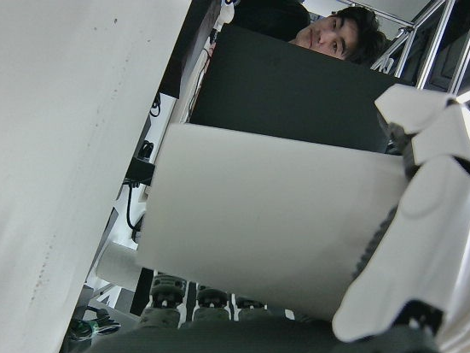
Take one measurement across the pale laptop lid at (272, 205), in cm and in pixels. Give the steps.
Real size ≈ 5.0 cm
Opposite edges: (250, 297), (289, 140)
Size in the image = sqrt((289 - 250)^2 + (297 - 140)^2) = 162 px
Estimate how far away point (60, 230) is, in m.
0.349
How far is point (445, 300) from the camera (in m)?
0.075
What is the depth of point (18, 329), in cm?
33.6
